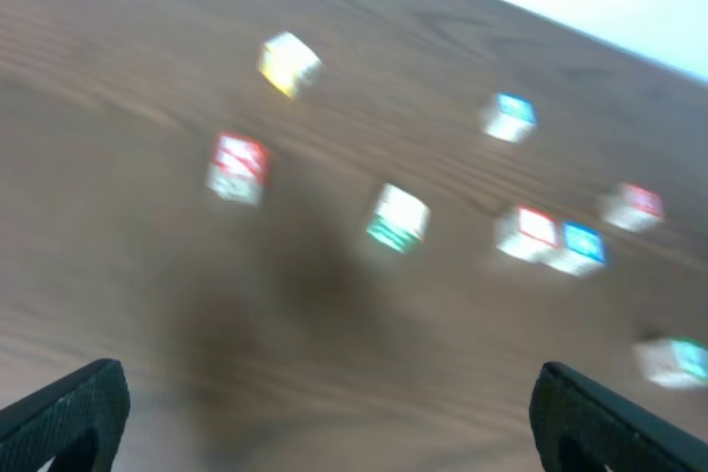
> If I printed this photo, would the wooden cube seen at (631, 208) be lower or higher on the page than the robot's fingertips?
higher
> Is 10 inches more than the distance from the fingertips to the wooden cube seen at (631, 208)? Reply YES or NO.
NO
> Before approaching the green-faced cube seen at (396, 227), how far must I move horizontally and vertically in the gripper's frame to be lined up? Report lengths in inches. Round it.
right 2 inches and down 3 inches
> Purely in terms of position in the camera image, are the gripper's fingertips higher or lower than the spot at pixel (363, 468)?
higher
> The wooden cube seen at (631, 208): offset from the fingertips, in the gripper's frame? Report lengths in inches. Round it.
right 11 inches, down 4 inches and forward 12 inches
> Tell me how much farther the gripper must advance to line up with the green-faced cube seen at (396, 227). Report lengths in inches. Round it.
8 inches
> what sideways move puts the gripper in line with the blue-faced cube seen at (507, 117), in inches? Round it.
right 7 inches
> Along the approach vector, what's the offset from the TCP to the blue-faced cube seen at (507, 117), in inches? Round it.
14 inches
